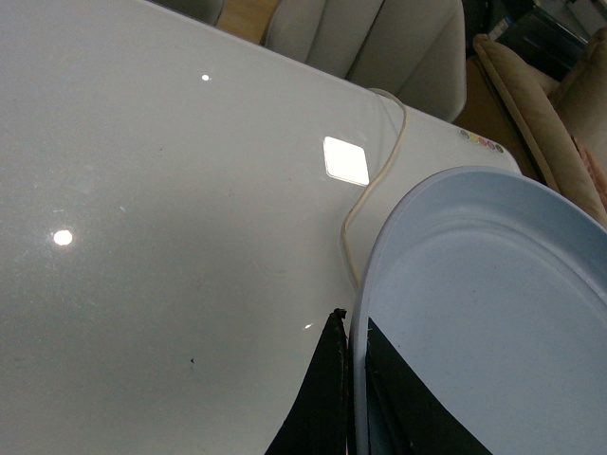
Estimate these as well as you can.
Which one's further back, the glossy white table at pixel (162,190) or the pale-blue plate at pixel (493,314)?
The glossy white table lies farther out.
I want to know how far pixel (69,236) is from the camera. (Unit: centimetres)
About 33.0 centimetres.
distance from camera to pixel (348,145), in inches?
23.1 inches, roughly.
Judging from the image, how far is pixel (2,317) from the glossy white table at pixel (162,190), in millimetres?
Estimated: 177 millimetres.
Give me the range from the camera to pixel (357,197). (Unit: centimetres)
About 53.4 centimetres from the camera.
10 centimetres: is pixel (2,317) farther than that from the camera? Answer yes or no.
yes
